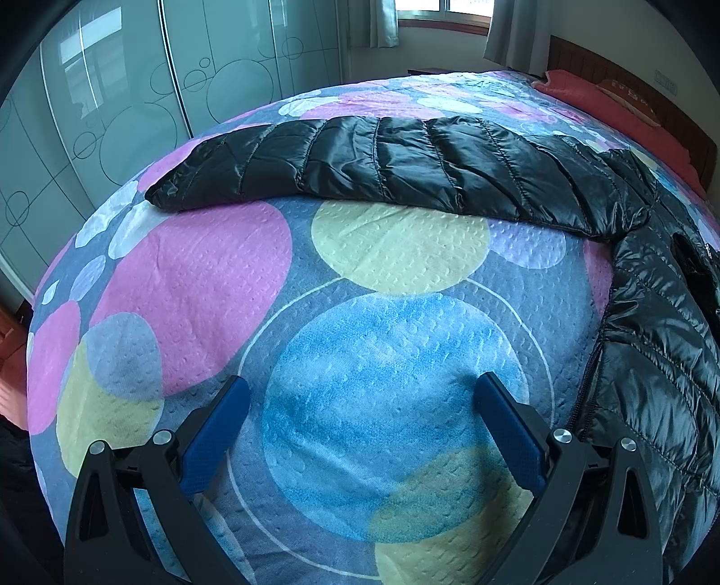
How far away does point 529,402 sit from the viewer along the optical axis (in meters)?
0.10

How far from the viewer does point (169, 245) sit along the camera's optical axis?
0.15 meters

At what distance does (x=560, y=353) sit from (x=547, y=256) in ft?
0.22

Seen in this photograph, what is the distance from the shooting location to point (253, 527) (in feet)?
0.23

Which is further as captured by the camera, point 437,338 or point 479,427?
point 437,338

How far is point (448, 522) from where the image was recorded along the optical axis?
0.07m

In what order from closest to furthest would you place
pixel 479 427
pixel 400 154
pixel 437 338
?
1. pixel 479 427
2. pixel 437 338
3. pixel 400 154

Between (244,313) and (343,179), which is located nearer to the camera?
(244,313)

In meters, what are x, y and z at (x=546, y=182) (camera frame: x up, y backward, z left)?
(0.086, -0.154, -0.134)

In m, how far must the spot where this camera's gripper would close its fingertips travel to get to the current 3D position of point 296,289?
0.05

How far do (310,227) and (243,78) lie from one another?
188.5 centimetres

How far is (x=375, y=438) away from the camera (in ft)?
0.31

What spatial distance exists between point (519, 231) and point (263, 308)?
15.9 cm

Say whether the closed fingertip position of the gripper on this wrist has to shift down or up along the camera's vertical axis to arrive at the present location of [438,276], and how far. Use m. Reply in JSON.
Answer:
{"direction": "up", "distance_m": 0.047}

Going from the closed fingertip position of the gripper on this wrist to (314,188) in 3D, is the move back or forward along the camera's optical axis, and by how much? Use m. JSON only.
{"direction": "forward", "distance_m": 0.033}

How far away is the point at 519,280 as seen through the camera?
0.436 ft

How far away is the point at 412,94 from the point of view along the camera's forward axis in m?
0.37

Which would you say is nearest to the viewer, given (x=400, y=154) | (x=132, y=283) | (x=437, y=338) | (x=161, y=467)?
(x=161, y=467)

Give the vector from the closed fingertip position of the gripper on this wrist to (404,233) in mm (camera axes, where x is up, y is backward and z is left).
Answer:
(73, -21, -24)

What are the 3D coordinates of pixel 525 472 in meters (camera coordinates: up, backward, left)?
(-0.051, -0.060, -0.049)

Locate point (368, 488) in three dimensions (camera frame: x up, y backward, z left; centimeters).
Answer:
(-6.7, -8.3, -0.2)

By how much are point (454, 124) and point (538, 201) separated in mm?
112

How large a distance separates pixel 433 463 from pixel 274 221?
155 mm

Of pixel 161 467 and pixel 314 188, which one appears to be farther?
pixel 314 188

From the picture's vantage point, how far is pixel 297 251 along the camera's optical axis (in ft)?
0.47

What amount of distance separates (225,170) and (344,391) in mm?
178

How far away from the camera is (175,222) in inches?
6.76
